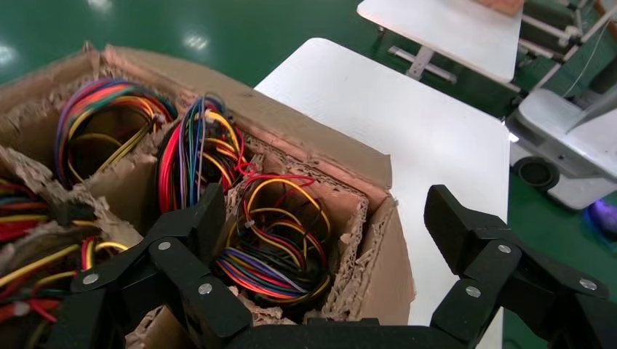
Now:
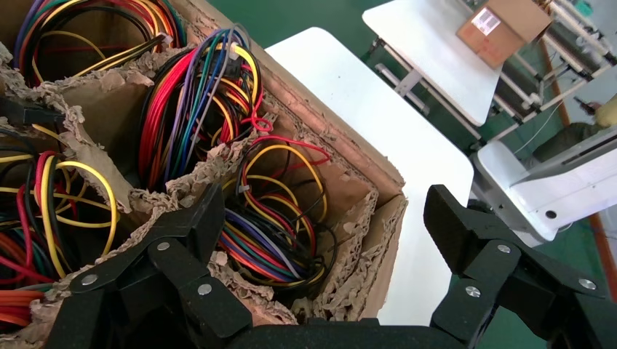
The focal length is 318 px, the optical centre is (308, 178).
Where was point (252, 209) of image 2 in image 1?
[260, 240]
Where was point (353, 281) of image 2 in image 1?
[349, 287]
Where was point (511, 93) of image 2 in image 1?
[542, 34]
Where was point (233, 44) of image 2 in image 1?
[207, 111]
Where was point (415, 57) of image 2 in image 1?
[421, 34]
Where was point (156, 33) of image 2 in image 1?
[152, 114]
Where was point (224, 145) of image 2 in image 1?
[222, 195]
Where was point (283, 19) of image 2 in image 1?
[287, 34]
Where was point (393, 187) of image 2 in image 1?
[380, 191]
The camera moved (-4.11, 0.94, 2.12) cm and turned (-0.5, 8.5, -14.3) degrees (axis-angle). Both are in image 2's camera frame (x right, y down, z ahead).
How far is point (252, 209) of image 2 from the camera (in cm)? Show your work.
Match in image 1: (260, 240)
Lens distortion: small
Without the rotation = (260, 240) rotated by (0.5, -8.5, 14.3) degrees = (197, 219)
Shift in x = 197 - 252 = -55 px
Pixels from centre = 197 - 308 = -111 px
Depth = (focal length * move right - pixels from centre * move ahead) / shift = (318 * (-4.11) - (-111) * 2.12) / (-55) = (-1306.98 - (-235.32)) / (-55) = -1071.66 / (-55) = 19.5 cm
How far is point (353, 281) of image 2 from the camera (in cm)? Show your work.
Match in image 1: (349, 287)
Lens distortion: small
Without the rotation = (349, 287) rotated by (0.5, -8.5, 14.3) degrees = (274, 285)
Shift in x = 274 - 353 = -79 px
Pixels from centre = 274 - 308 = -34 px
Depth = (focal length * move right - pixels from centre * move ahead) / shift = (318 * (-4.11) - (-34) * 2.12) / (-79) = (-1306.98 - (-72.08)) / (-79) = -1234.9 / (-79) = 15.6 cm
